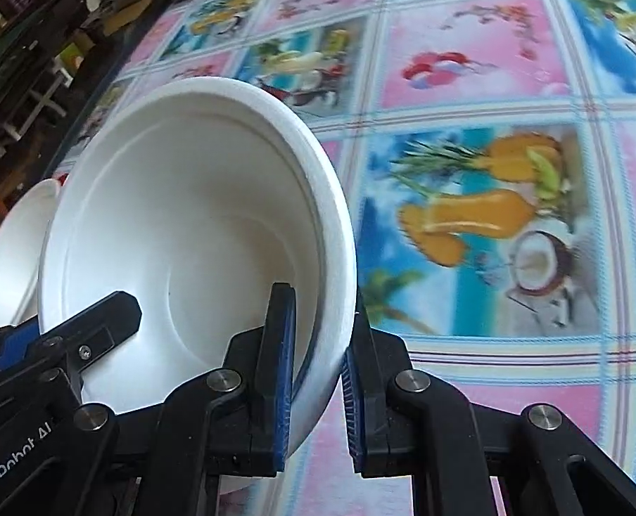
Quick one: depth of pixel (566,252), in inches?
7.2 inches

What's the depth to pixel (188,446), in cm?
6.6 centimeters

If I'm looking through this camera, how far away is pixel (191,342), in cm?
16.7 centimeters

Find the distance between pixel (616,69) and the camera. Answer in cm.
20.9 centimeters

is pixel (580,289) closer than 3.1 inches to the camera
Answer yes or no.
No

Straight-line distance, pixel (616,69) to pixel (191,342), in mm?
286 millimeters

